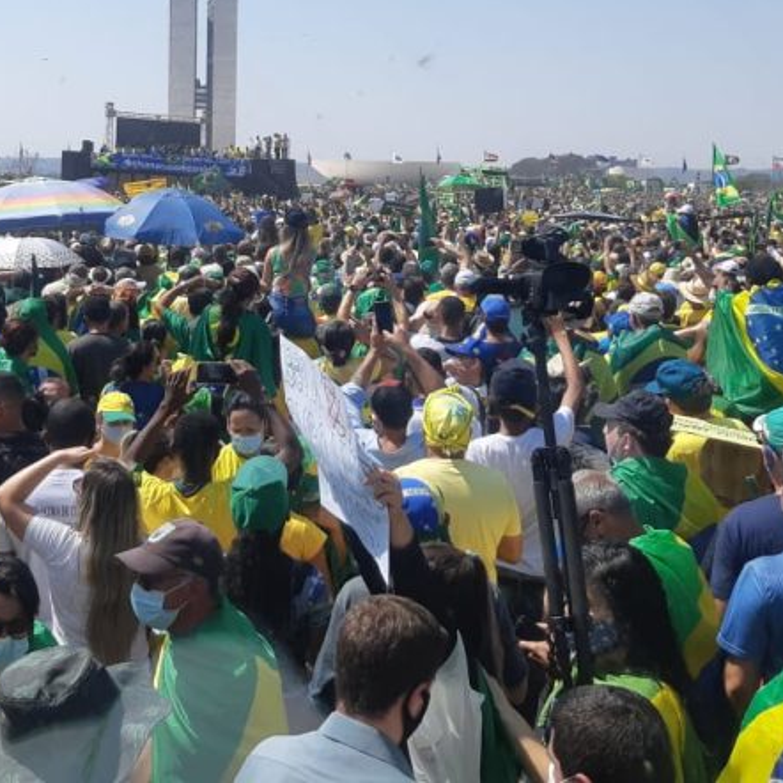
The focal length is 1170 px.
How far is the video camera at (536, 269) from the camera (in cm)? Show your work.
Opposite edges: (471, 284), (591, 283)
Physical size ≈ 33.1 cm
Size in the image = √((591 − 471)² + (284 − 283)²) = 120 px
Depth = focal length × physical size / size in the image = 1170 × 33.1 / 120 = 322.7 cm
